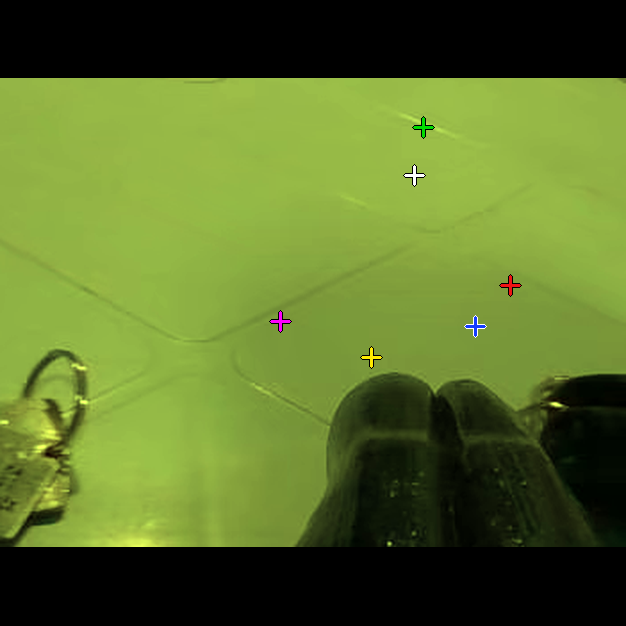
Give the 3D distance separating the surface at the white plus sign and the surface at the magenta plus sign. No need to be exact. Approximately 5 inches.
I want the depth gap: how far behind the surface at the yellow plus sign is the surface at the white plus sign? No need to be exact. Approximately 5 inches.
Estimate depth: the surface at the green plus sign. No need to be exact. Approximately 14 inches.
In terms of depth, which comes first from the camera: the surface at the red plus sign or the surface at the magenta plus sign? The surface at the magenta plus sign.
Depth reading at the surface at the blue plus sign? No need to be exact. Approximately 8 inches.
